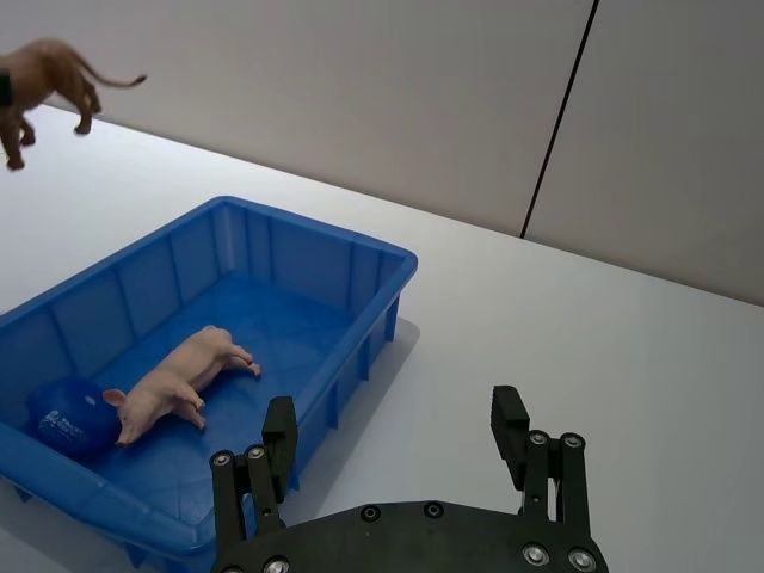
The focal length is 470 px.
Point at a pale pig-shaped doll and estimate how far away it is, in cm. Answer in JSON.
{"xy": [171, 388], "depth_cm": 27.7}
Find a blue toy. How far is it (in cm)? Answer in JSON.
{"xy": [73, 420], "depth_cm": 24.5}
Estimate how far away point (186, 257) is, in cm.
36.0
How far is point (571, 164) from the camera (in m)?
0.482
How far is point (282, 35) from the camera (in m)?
0.529
